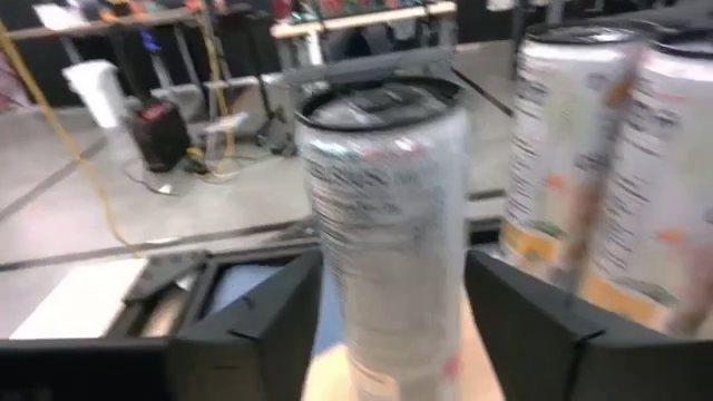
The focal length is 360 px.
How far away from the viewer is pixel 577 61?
6.41 inches

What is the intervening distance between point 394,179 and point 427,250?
27 millimetres

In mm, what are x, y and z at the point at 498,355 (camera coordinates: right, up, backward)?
(32, -36, -84)

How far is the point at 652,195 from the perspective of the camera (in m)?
0.148

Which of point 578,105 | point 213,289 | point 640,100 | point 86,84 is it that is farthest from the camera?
point 86,84

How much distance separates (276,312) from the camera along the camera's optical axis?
0.219ft

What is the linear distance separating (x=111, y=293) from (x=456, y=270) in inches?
14.10

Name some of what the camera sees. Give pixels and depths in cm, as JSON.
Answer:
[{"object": "silver can", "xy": [383, 223], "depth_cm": 10.2}]

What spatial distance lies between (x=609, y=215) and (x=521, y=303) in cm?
12.7

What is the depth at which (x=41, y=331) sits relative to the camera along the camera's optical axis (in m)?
0.319

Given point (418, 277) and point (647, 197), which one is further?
point (647, 197)

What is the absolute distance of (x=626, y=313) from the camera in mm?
186

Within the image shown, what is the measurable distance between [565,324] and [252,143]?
115.24 inches

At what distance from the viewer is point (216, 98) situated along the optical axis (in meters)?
2.936

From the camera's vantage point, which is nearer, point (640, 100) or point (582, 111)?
point (640, 100)

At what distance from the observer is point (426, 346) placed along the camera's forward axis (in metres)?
0.129

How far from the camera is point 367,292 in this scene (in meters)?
0.117

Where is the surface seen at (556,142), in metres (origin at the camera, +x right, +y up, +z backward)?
(0.101, 0.032, -0.184)
